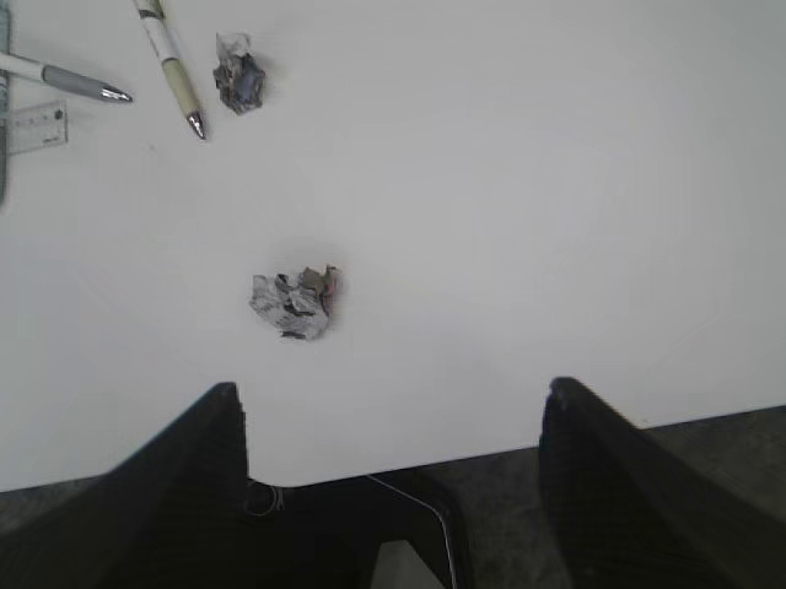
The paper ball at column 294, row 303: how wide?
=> roughly 4.8 cm
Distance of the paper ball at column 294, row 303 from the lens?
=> roughly 33.6 cm
